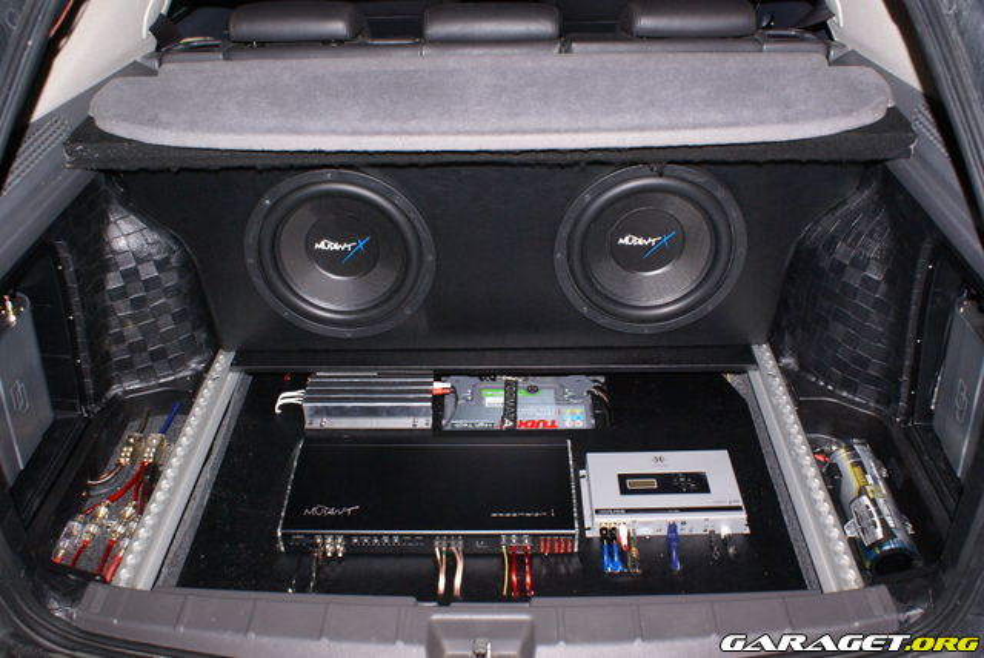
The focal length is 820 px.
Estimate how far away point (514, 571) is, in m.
1.123
